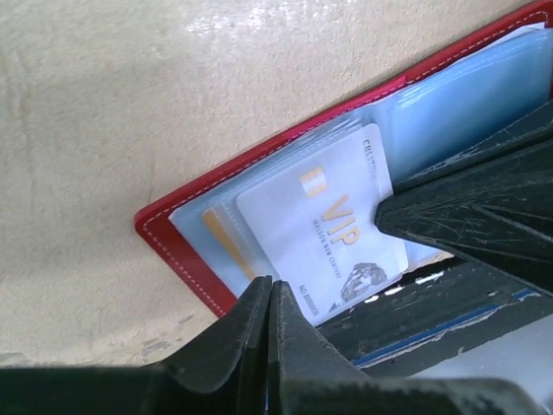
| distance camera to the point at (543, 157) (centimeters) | 12.7 |
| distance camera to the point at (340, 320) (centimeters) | 22.6 |
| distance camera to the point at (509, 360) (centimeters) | 37.5 |
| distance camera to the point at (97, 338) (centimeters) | 17.1 |
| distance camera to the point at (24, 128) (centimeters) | 11.1 |
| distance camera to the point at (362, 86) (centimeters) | 13.9 |
